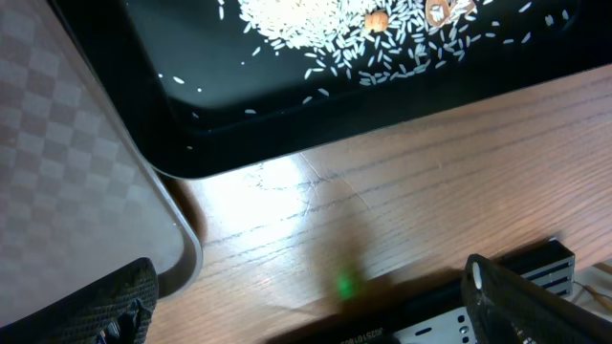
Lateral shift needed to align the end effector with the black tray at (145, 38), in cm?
8 centimetres to the left
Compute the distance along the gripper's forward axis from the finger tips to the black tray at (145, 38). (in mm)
approximately 103 millimetres
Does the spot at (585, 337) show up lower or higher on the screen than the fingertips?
lower
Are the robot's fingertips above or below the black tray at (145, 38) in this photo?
below
